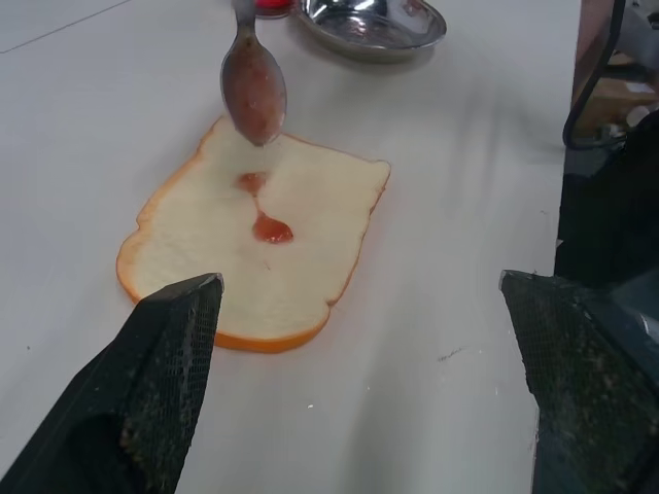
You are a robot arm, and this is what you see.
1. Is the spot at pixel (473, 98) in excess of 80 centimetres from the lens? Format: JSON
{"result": false}
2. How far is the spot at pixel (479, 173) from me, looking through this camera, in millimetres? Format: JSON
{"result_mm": 303}
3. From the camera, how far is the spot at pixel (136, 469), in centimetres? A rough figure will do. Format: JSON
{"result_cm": 6}
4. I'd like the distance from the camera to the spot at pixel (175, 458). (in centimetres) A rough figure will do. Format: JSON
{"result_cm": 7}
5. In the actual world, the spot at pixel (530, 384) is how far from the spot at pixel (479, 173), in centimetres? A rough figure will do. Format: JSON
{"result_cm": 24}
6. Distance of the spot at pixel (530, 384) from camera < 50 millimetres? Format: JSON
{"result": false}
